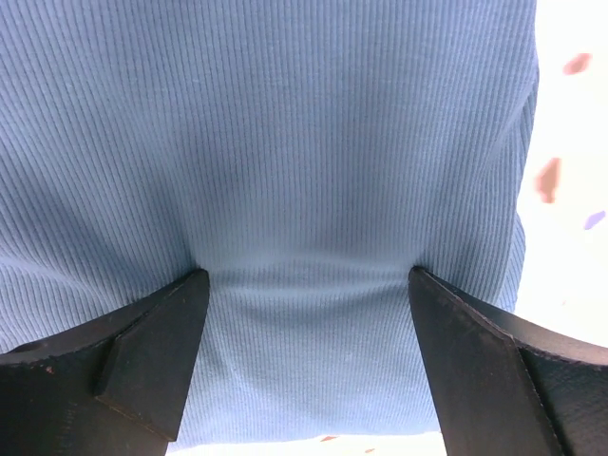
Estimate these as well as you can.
Is the pointing axis of your fingers within 40 mm of the cloth at column 300, row 149? Write 1 for yes and 0 for no.
0
Looking down the gripper's axis, how far ahead of the tips is the cloth at column 300, row 149?
about 5 mm
